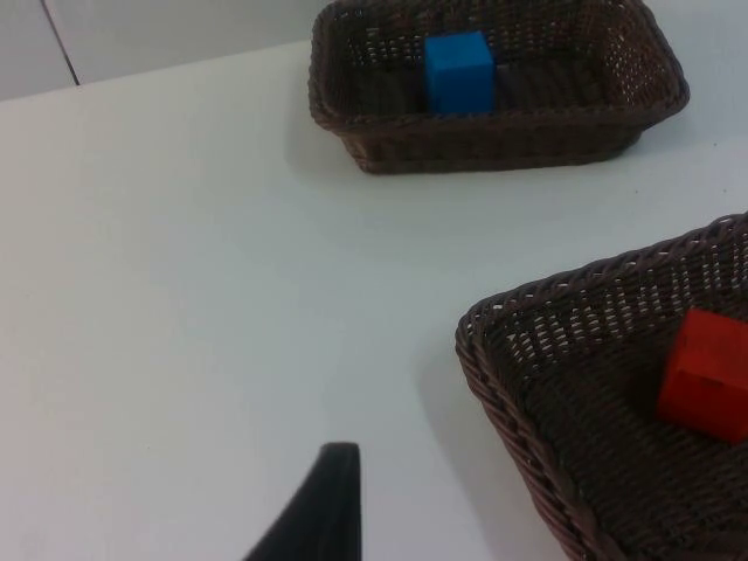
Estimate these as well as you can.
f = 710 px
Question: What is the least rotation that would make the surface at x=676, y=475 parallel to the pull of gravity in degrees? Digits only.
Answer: 88

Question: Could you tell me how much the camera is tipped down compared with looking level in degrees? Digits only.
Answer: 48

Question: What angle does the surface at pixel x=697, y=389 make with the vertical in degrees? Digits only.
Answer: 3

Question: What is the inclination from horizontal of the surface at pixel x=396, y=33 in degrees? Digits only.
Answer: 70

